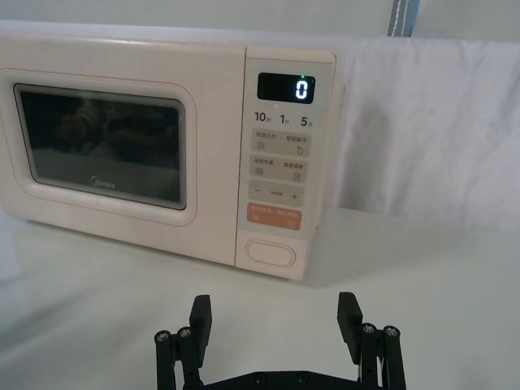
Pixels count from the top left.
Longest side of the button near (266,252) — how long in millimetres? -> ~56 mm.
